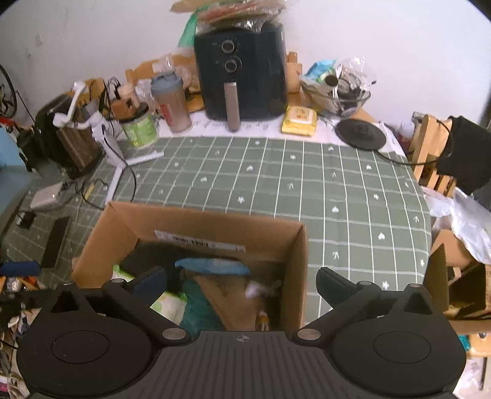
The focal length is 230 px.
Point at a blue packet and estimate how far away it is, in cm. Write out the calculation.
Pixel: (205, 266)
Opposite edges: (174, 264), (247, 268)
Apparent size = √((247 − 174)² + (268 − 264)²) = 73 px
True size ≈ 9.1 cm
Depth = focal length × true size / apparent size = 230 × 9.1 / 73 = 28.7 cm
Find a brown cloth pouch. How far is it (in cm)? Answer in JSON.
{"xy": [236, 311], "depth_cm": 23.7}
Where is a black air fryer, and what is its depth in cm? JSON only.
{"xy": [241, 64], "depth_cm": 49.2}
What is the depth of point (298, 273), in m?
0.212
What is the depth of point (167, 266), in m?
0.282
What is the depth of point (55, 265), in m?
0.412
